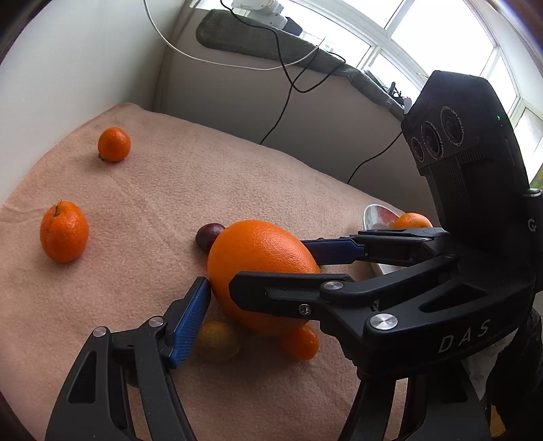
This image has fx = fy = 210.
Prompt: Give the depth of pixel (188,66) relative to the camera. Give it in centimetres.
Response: Approximately 30.0 cm

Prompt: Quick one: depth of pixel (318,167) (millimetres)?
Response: Approximately 468 mm

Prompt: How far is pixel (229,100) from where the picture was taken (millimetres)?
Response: Approximately 356 mm

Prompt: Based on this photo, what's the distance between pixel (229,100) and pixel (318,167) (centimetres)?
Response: Approximately 25.0 cm

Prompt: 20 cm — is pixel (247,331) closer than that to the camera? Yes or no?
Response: Yes

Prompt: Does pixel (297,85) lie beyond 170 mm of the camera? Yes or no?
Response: Yes

